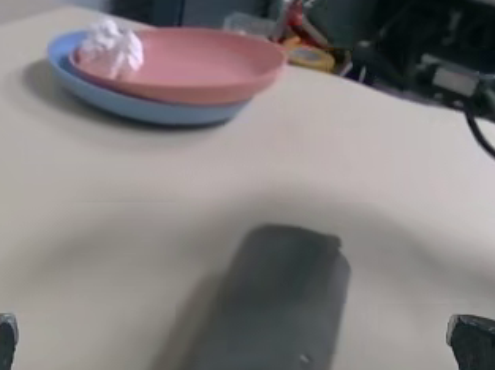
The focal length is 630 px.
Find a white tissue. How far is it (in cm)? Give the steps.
Location: (109, 45)
Edges: (88, 36), (143, 64)
Size in the image = √((143 - 88)² + (64 - 36)²) = 62 px
True size ≈ 5.6 cm
Distance from the camera = focal length · true size / size in the image = 630 · 5.6 / 62 = 56.9 cm
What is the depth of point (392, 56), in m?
0.268
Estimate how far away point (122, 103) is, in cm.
49.6
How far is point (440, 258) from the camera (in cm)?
40.7
